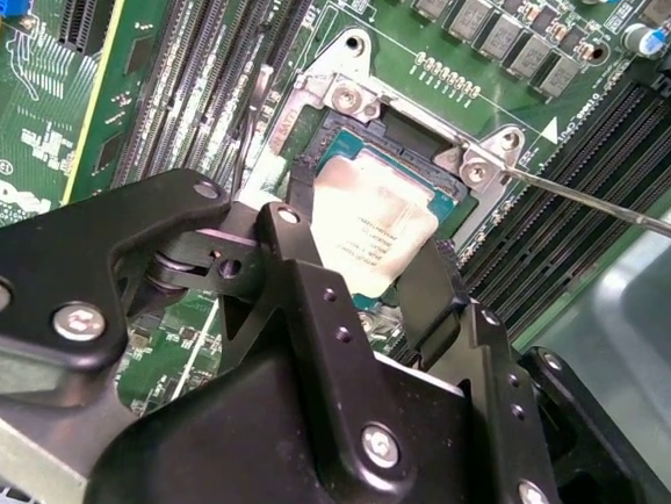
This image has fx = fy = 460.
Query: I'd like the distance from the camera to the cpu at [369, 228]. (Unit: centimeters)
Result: About 14.5 centimeters
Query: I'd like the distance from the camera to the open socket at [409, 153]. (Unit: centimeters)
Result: About 14.4 centimeters
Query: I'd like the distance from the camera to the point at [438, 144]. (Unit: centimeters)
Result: About 14.4 centimeters
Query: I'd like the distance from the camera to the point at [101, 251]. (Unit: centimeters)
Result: About 7.4 centimeters
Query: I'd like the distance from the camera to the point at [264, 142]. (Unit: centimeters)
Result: About 14.3 centimeters
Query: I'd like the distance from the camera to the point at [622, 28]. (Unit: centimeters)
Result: About 12.7 centimeters
